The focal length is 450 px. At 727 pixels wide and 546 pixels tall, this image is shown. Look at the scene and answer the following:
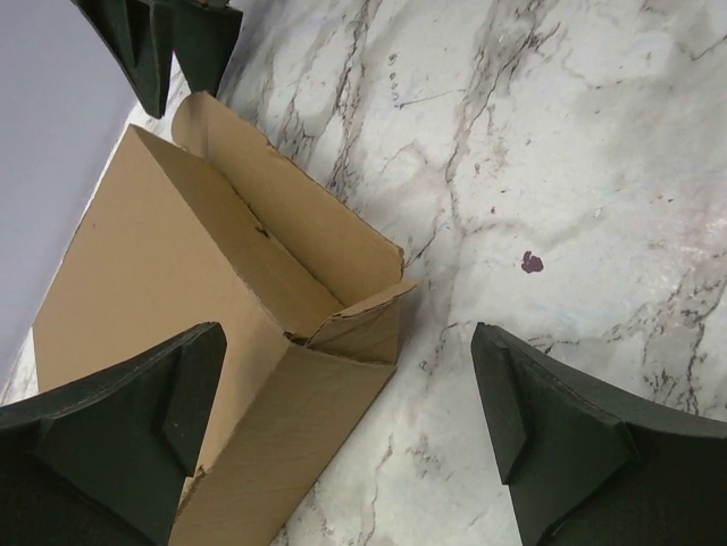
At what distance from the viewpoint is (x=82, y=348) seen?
0.27m

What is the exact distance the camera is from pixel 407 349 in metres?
0.20

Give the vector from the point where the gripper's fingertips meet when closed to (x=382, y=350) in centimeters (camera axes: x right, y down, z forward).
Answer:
(1.3, 1.1, 3.4)

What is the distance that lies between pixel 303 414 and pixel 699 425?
5.25 inches

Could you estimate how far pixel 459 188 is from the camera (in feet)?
0.67

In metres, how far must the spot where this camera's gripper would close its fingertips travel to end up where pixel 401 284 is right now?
0.04

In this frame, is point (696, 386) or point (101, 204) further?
point (101, 204)

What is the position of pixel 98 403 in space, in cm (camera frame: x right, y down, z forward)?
(-5.0, 2.3, 8.2)

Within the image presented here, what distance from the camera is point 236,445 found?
16.0cm

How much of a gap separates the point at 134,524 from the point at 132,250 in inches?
7.59

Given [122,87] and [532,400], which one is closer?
[532,400]

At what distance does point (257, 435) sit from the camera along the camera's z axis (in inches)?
6.40

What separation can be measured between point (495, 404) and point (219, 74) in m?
0.37

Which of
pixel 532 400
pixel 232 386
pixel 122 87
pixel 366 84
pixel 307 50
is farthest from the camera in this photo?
pixel 122 87

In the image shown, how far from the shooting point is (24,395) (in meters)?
0.52

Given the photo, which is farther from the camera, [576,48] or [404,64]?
[404,64]

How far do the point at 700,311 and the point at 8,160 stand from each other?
2.143 ft

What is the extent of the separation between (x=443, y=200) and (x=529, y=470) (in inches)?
5.18

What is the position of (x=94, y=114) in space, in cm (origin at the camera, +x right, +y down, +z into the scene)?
(-33.8, -20.3, 54.6)

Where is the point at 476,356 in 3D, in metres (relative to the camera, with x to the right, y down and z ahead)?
(0.037, 0.027, 0.152)

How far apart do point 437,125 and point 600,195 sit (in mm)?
90

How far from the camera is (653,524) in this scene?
0.06m

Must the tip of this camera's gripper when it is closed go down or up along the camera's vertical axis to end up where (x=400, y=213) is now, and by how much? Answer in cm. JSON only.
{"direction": "up", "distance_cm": 5.1}

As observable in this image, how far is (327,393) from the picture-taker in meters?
0.17

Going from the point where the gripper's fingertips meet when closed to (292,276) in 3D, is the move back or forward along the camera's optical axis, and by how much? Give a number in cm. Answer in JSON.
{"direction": "forward", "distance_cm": 6.0}

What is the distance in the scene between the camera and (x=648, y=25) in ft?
0.55

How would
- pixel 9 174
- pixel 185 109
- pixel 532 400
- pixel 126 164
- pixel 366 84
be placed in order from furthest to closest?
pixel 9 174 → pixel 185 109 → pixel 126 164 → pixel 366 84 → pixel 532 400
